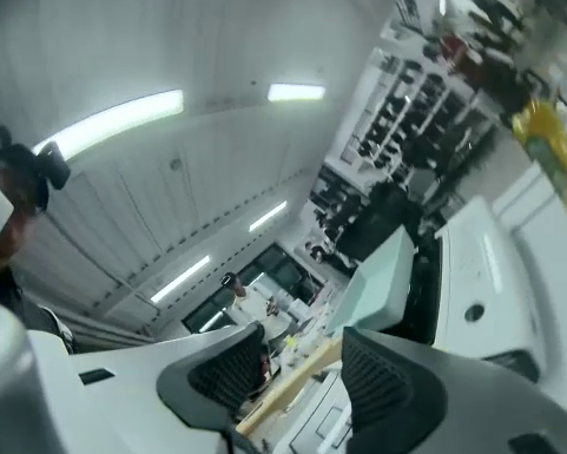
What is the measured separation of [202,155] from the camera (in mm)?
2098

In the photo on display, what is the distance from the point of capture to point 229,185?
114.90 inches

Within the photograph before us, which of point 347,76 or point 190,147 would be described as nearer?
point 190,147

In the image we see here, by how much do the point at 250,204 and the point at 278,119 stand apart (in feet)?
5.614

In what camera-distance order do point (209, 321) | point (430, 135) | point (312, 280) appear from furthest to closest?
point (312, 280) > point (209, 321) > point (430, 135)

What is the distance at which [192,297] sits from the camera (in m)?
3.794

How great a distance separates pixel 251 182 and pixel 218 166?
908 mm

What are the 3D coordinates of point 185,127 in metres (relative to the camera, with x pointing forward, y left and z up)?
(1.671, 1.050, 1.048)

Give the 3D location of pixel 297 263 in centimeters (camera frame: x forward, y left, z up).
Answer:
(453.0, -35.9, -94.9)

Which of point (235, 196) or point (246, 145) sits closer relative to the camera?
point (246, 145)

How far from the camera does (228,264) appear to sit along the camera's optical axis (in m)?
4.247

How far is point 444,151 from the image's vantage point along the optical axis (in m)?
2.002

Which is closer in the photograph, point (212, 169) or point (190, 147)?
point (190, 147)

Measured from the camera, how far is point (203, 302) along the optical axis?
12.251ft

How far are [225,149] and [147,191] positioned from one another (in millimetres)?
1114

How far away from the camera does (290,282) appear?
4.324 meters

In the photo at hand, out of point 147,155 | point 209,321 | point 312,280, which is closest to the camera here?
point 147,155

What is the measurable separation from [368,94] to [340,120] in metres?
0.830

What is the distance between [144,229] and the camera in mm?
2196

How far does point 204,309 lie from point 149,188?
116.11 inches

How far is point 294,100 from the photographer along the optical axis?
216.1cm

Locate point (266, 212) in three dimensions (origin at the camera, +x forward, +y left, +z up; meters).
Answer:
(4.048, 0.378, 0.324)

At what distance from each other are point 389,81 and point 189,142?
3.524 metres
